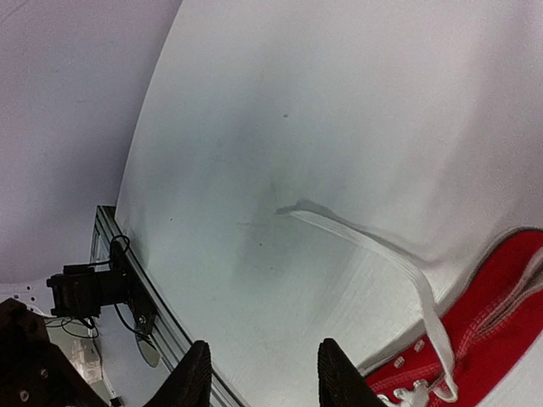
What's the range from the camera to the spot at pixel (305, 82)? Give it in inches.
approx. 10.4 inches
The spot at pixel (146, 311) — depth? Give it in inches.
approx. 17.2 inches
Estimate depth: the spot at pixel (63, 144). Give it in inches.
approx. 17.6 inches
The spot at pixel (312, 186) to the spot at pixel (158, 209), how far? Give it in inches.
approx. 11.2 inches
What is the Euclidean distance between the spot at pixel (146, 311) and the spot at pixel (153, 213)? Give it in inches.
approx. 6.5 inches
